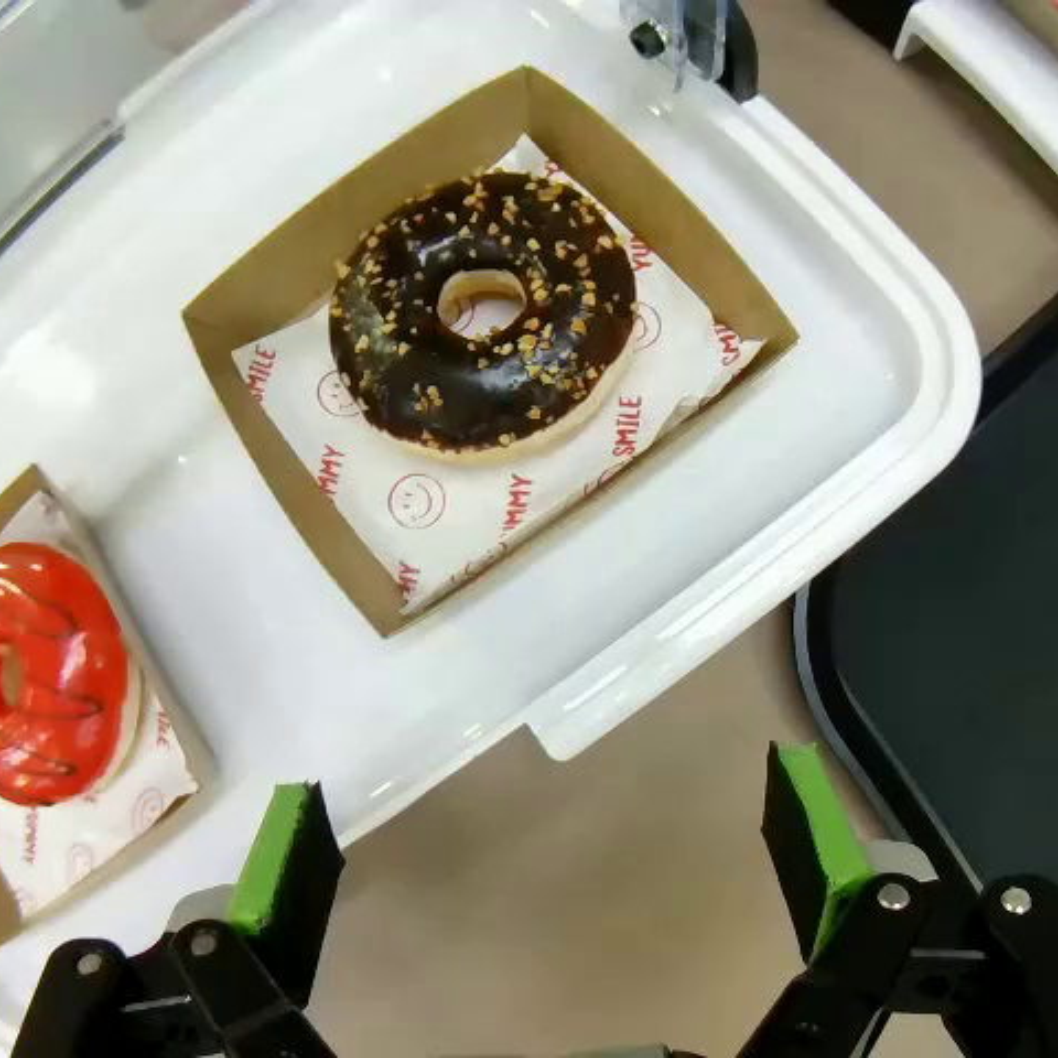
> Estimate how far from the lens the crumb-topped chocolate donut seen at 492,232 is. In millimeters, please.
227 mm
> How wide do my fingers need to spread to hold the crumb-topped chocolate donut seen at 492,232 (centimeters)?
9.2 cm
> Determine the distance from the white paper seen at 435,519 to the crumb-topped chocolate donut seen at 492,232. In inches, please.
3.5 in
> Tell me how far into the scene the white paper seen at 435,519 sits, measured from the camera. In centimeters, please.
24.5 cm
